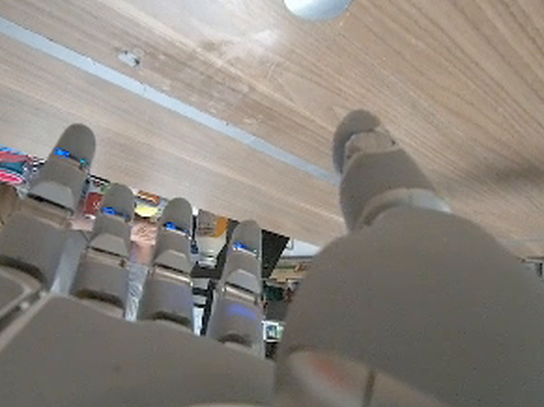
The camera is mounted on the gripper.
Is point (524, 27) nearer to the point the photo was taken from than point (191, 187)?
yes
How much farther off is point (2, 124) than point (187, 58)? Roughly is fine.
5 inches
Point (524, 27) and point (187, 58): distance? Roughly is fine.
8 inches
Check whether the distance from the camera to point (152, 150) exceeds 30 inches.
no
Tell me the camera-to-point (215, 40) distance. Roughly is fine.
11 inches
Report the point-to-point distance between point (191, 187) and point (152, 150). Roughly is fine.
5 inches
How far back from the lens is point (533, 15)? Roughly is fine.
9 inches
